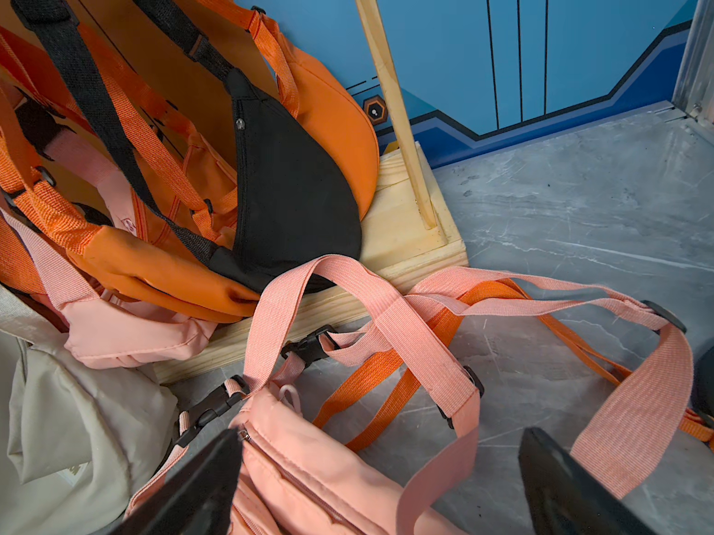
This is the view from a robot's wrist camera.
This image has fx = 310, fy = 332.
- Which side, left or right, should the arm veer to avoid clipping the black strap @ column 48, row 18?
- right
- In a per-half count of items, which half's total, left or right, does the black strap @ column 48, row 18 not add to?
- right
